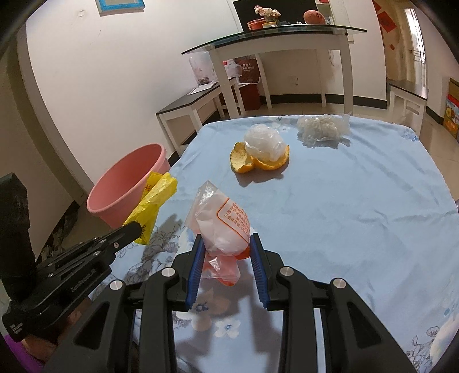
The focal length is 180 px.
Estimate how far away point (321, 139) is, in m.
0.261
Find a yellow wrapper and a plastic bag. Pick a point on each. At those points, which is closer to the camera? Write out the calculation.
Yellow wrapper: pixel (161, 187), depth ≈ 19.6 cm
Plastic bag: pixel (265, 144), depth ≈ 23.5 cm
Comparison: 19.6 < 23.5
Answer: yellow wrapper
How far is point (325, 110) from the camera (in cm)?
141.3
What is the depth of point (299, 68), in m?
1.378
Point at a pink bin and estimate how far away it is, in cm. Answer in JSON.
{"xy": [118, 190], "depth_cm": 41.4}
